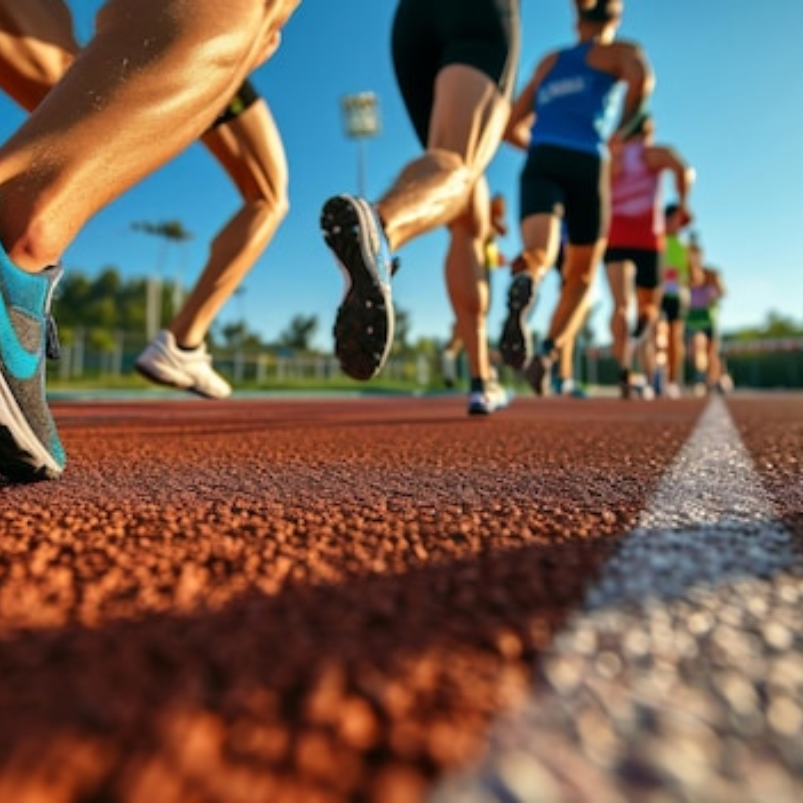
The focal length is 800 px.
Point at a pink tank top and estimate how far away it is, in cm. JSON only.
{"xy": [634, 202], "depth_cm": 455.3}
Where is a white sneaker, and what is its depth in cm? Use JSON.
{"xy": [181, 367], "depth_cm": 183.2}
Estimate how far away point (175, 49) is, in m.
0.896
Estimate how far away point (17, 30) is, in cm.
135.7
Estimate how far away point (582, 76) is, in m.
3.033
